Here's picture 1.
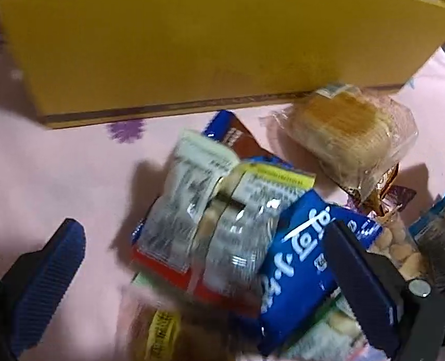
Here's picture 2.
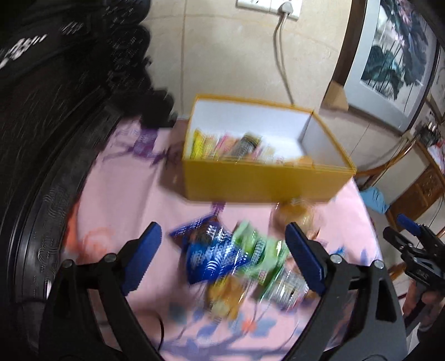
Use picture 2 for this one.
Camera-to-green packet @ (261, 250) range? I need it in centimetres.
25.5 centimeters
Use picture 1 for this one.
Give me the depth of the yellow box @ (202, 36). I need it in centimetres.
15.6 centimeters
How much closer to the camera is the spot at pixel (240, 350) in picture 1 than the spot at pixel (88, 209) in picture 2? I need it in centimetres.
9.0 centimeters
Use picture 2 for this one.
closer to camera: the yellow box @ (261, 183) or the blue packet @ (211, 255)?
The blue packet
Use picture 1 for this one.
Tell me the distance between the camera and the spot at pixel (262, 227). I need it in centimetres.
13.6 centimeters
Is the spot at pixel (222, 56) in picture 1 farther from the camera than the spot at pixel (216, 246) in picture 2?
No
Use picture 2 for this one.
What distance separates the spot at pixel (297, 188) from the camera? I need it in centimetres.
29.2 centimeters
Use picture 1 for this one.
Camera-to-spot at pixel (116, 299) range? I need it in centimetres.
17.4 centimeters
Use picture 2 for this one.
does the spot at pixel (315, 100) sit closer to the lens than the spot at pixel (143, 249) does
No
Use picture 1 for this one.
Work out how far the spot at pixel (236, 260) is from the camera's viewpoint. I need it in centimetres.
13.8 centimeters
